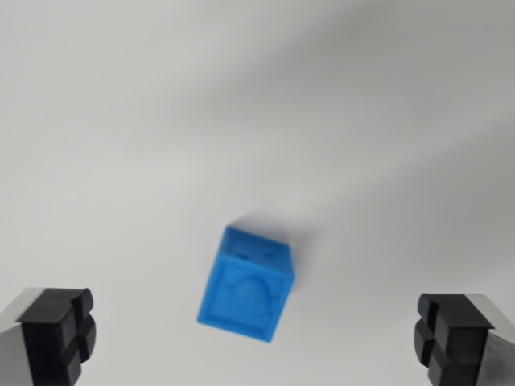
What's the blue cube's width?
About 5.2 cm
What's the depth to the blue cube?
About 26.6 cm
